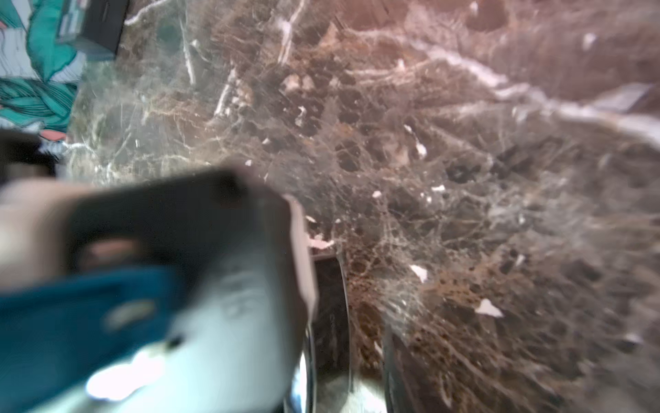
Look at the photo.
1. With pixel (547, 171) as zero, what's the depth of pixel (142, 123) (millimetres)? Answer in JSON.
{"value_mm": 167}
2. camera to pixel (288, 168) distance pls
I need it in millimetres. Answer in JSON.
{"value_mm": 151}
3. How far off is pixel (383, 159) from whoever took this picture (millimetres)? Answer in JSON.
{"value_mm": 122}
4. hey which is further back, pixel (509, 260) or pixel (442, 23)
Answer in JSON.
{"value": "pixel (442, 23)"}
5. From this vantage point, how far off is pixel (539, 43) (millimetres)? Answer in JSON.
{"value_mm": 96}
